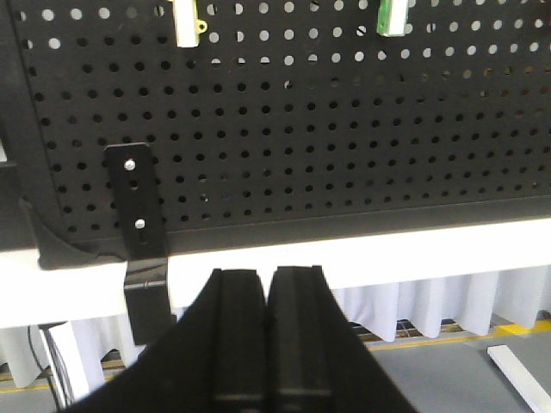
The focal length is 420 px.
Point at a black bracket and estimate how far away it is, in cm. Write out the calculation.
Position in the image: (129, 161)
Edge pixels: (124, 245), (165, 239)
Span in the image = √((165 − 124)² + (245 − 239)²) = 41 px
Actual span ≈ 3.0 cm
Distance = focal length × actual span / span in the image = 420 × 3.0 / 41 = 30.7 cm
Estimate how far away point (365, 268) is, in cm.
33.5
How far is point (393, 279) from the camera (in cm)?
33.8
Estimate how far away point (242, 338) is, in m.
0.083
